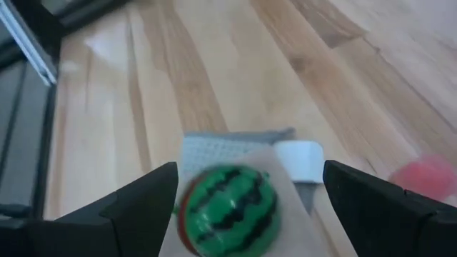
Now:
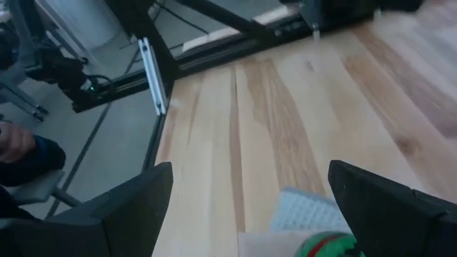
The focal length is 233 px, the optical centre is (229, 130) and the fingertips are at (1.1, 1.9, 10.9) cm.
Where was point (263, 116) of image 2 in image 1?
[162, 61]
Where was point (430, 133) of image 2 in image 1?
[317, 46]
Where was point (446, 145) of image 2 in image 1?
[330, 54]
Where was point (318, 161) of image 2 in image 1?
[219, 99]
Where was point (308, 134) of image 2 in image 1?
[209, 74]
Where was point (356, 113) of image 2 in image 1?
[254, 39]
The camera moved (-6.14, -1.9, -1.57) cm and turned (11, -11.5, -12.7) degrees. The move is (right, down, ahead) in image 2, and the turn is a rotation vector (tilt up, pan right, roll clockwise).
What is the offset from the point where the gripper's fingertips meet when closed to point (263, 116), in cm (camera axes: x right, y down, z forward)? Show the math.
Match in image 1: (162, 61)
Lens distortion: small
Corrected for the turn = (162, 61) rotated by (-11, 11.5, 12.7) degrees = (223, 102)
Shift in x = 223 - 263 = -40 px
Pixels from centre = 223 - 229 = -6 px
Depth = (focal length * move right - pixels from centre * move ahead) / shift = (233 * (-6.14) - (-6) * (-1.57)) / (-40) = (-1430.62 - 9.42) / (-40) = -1440.04 / (-40) = 36.0 cm
Right of the camera = (x - centre x) * depth / focal length = (263 - 229) * 36.0 / 233 = 5.3 cm
Down from the camera = (y - centre y) * depth / focal length = (116 - 130) * 36.0 / 233 = -2.2 cm
Offset = (right, down, depth) - fingertips = (5.3, -2.2, 36.0) - (1.1, 1.9, 10.9) = (4.2, -4.1, 25.1) cm
Between the fingers? no
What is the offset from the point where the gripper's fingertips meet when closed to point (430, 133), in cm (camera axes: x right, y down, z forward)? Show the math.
Match in image 1: (317, 46)
Lens distortion: small
Corrected for the turn = (317, 46) rotated by (-11, 11.5, 12.7) degrees = (383, 115)
Shift in x = 383 - 430 = -47 px
Pixels from centre = 383 - 229 = 154 px
Depth = (focal length * move right - pixels from centre * move ahead) / shift = (233 * (-6.14) - 154 * (-1.57)) / (-47) = (-1430.62 - (-241.78)) / (-47) = -1188.84 / (-47) = 25.3 cm
Right of the camera ≈ 22.2 cm
Down from the camera ≈ 0.4 cm
Offset = (right, down, depth) - fingertips = (22.2, 0.4, 25.3) - (1.1, 1.9, 10.9) = (21.1, -1.5, 14.4) cm
Between the fingers? no
